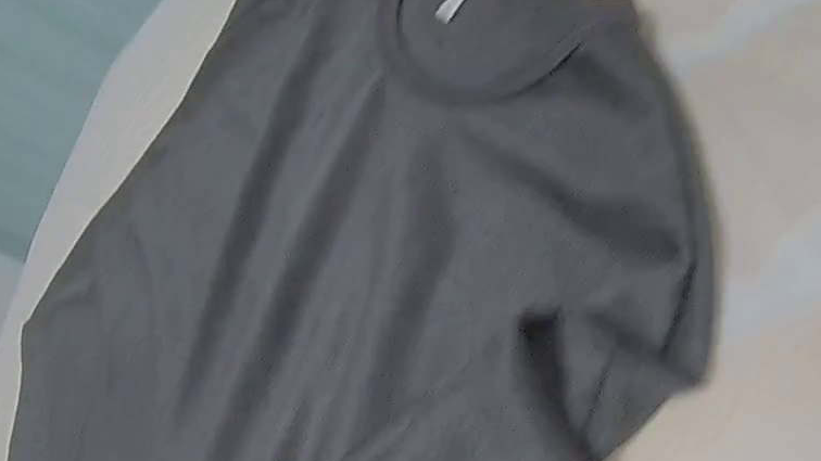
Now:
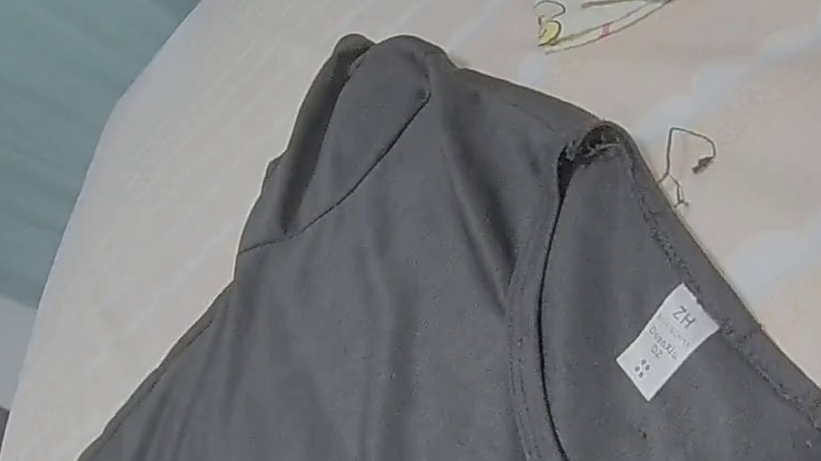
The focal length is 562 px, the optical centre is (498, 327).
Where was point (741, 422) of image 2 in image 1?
[544, 45]
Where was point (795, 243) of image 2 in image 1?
out of view
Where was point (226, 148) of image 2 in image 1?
[203, 42]
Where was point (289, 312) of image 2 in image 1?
[234, 116]
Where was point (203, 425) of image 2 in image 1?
[156, 225]
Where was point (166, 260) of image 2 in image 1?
[144, 137]
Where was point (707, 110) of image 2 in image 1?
out of view
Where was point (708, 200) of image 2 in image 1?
out of view
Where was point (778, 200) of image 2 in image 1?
out of view
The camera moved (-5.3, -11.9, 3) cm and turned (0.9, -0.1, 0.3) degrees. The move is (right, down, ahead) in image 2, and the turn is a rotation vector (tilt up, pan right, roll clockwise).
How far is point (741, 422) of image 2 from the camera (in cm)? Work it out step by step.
Same point in image 1: (544, 45)
Lens distortion: too large to triangulate
Depth ≈ 14.9 cm
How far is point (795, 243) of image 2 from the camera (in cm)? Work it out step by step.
Same point in image 1: out of view, so can't triangulate
Depth ≈ 15.9 cm
